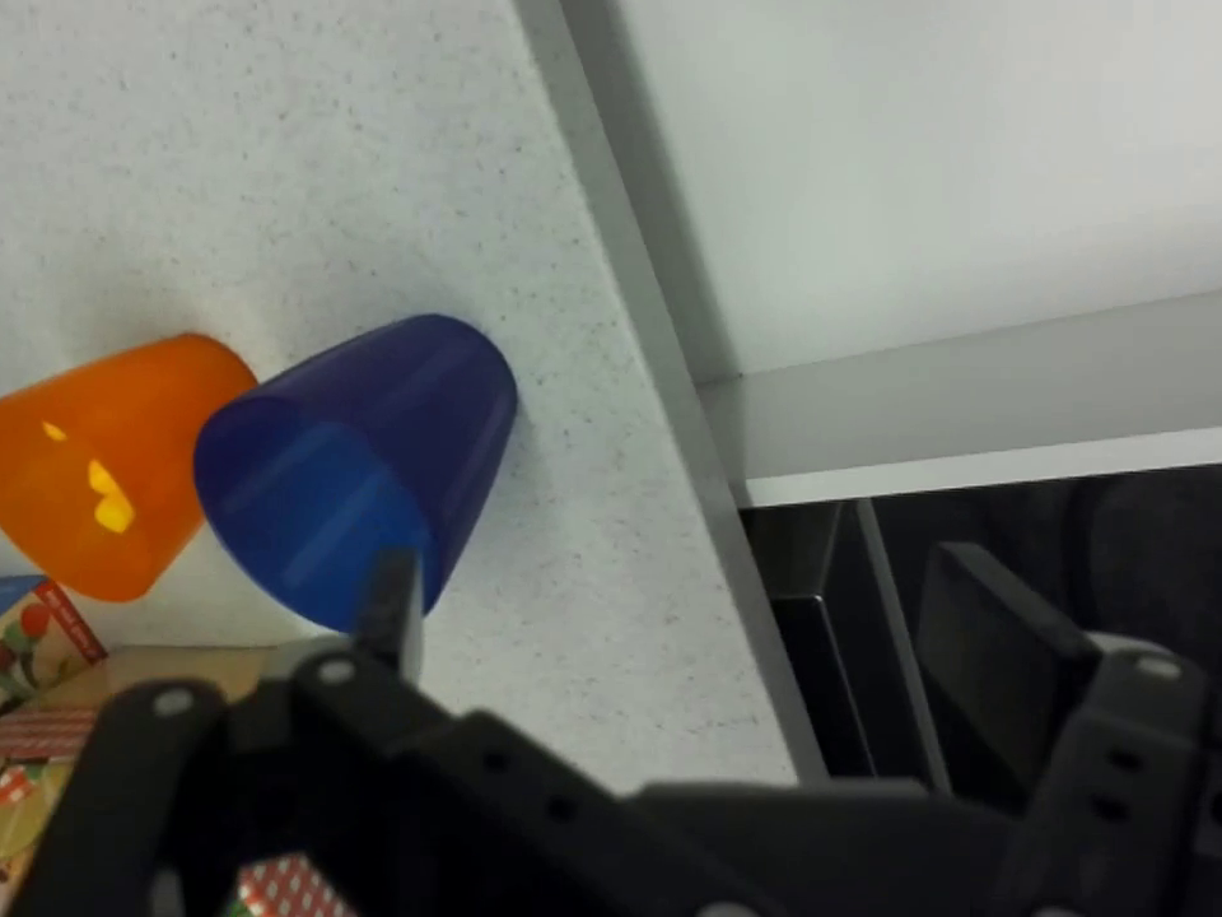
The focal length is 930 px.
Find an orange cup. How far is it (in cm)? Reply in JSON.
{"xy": [88, 520], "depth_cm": 33.0}
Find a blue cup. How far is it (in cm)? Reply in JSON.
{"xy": [371, 422], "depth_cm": 22.0}
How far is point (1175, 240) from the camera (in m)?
0.324
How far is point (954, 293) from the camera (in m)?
0.367
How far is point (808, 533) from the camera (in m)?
0.389
